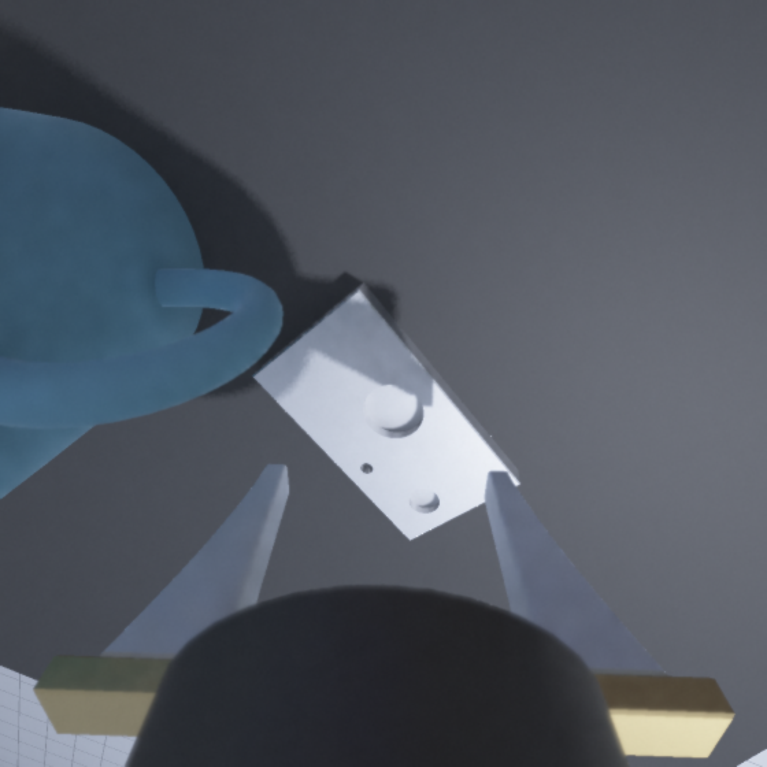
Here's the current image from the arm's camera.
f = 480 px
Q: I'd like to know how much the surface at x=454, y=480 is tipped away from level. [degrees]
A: 0 deg
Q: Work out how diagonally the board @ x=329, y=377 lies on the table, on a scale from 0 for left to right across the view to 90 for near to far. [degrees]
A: 50 deg
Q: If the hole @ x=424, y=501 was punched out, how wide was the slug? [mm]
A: 11 mm
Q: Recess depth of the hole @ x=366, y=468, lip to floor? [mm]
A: 4 mm
